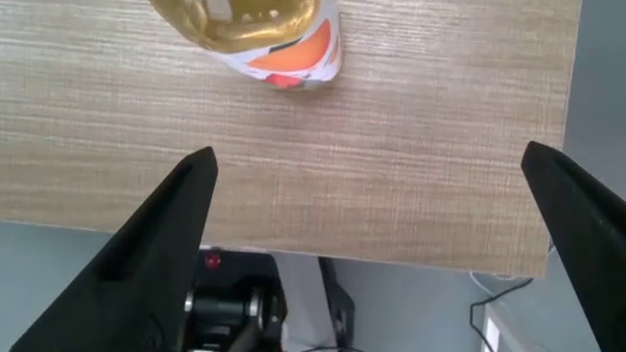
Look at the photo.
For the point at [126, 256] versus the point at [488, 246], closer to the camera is the point at [126, 256].
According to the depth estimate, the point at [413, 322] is 100cm from the camera.
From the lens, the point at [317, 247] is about 27cm away.
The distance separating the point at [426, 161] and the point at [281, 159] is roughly 10cm.
